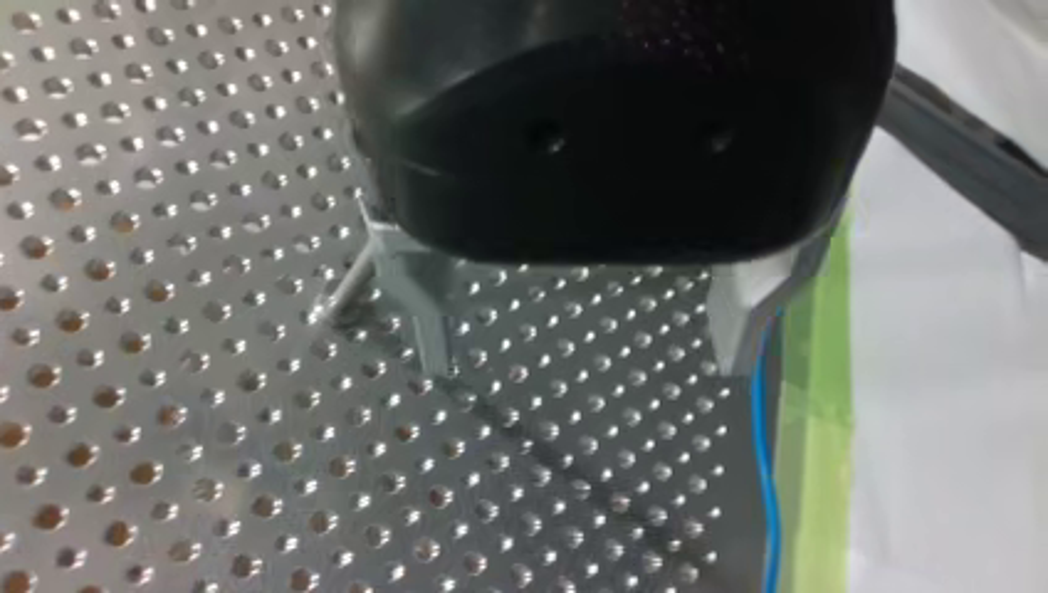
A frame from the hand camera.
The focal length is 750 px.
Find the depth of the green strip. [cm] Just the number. 38.6
